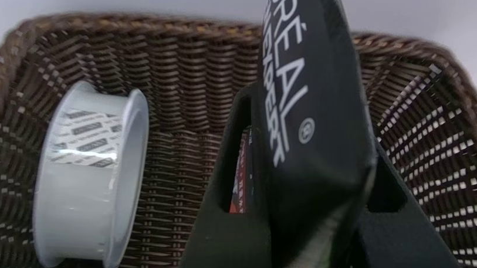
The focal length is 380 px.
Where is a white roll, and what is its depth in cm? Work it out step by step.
Pixel: (88, 176)
Opposite edges: (77, 258), (102, 94)
Span in pixels = √((102 − 77)² + (258 − 94)²) = 166 px
Actual span ≈ 8.8 cm
Depth = focal length × actual span ÷ span in pixels = 380 × 8.8 ÷ 166 = 20.1 cm
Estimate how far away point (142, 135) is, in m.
0.245
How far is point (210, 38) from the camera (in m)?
0.250
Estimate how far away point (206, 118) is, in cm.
30.9
